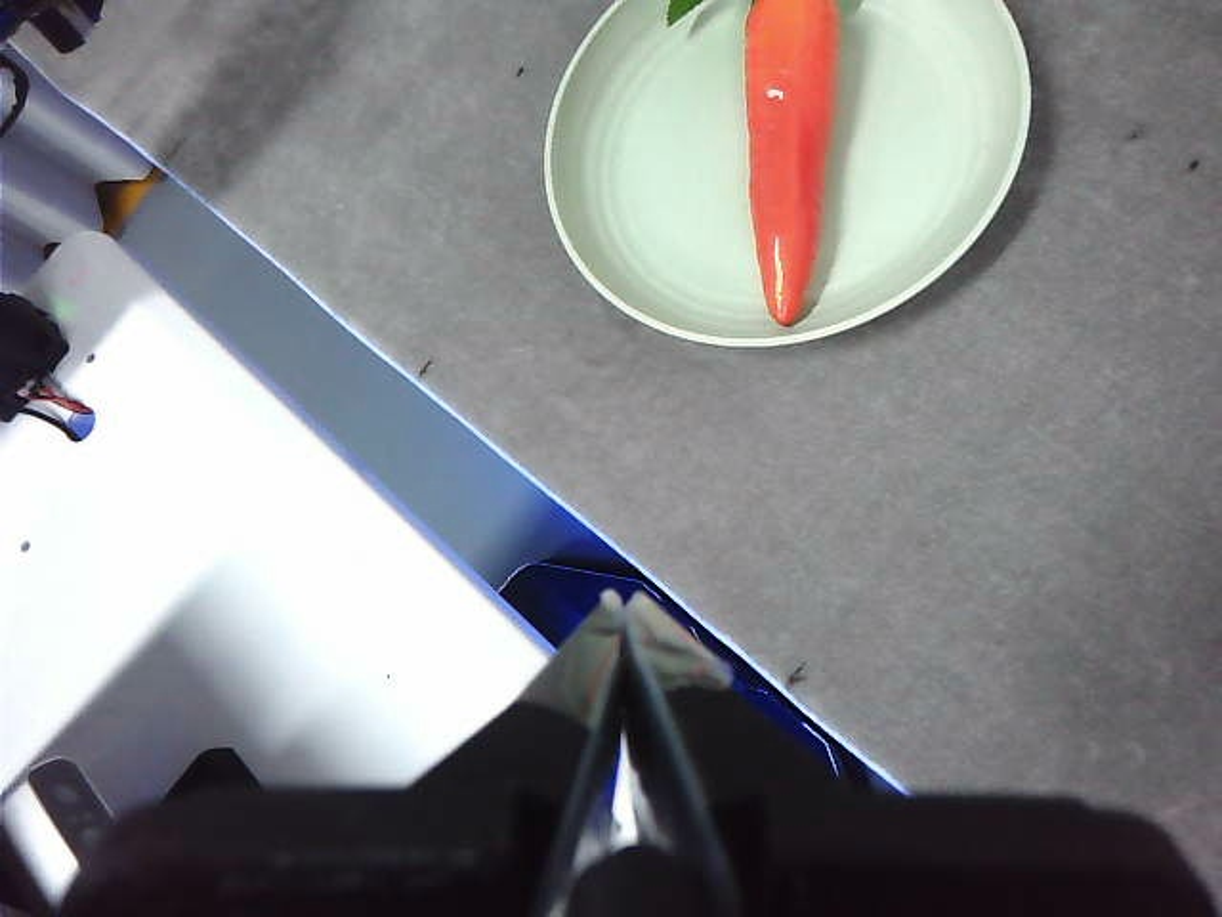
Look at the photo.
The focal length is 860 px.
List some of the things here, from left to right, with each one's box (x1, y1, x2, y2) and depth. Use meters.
light green plate: [544, 0, 1031, 346]; 0.395 m
red chili pepper: [745, 0, 840, 327]; 0.353 m

